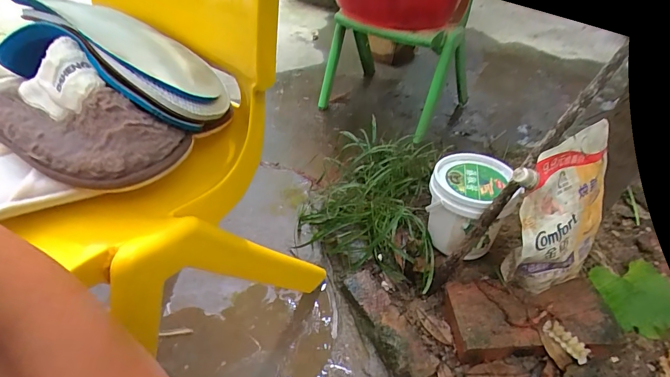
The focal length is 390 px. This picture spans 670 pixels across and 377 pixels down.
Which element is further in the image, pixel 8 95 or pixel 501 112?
pixel 501 112

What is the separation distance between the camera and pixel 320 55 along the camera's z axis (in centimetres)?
130.0

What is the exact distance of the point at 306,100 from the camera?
3.639 ft

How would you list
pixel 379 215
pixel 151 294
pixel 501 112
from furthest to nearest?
pixel 501 112 → pixel 379 215 → pixel 151 294

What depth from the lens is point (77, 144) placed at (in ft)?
1.101

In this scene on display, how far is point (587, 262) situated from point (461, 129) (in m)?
0.448

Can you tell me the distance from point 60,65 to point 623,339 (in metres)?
0.716

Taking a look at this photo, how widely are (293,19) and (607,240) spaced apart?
3.881 ft

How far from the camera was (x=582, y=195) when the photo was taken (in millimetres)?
503

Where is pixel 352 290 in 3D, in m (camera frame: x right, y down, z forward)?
(0.026, 0.155, 0.588)

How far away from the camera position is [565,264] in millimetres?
535

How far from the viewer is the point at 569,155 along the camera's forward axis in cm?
47.8

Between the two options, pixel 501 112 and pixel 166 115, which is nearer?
pixel 166 115

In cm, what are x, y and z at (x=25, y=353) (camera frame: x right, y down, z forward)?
(-15.6, 8.3, 19.5)

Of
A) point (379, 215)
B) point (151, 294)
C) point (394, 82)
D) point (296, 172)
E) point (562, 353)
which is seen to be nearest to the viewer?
point (151, 294)

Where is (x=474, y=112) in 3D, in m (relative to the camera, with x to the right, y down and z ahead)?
(0.385, -0.210, 1.069)

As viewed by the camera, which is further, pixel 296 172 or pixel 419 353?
pixel 296 172

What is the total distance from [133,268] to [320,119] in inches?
30.42

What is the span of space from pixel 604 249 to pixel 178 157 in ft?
2.191

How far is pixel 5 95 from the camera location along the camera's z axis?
0.362 metres

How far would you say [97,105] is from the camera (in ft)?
1.068

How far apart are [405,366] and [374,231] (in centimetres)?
21.1

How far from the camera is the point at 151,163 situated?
1.099 ft
